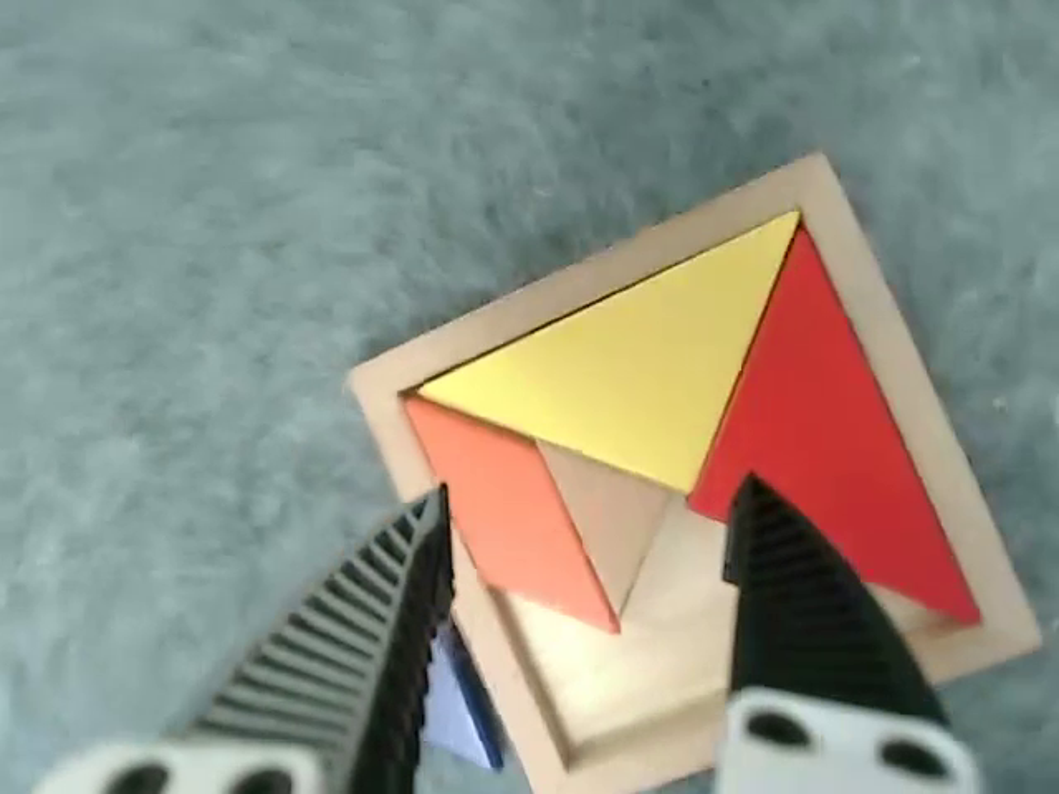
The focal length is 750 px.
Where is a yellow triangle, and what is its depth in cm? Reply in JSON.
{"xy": [637, 373], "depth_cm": 16.8}
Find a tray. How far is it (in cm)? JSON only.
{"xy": [579, 283], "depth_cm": 16.8}
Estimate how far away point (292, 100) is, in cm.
18.0
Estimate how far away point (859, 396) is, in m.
0.163
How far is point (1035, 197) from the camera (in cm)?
16.0
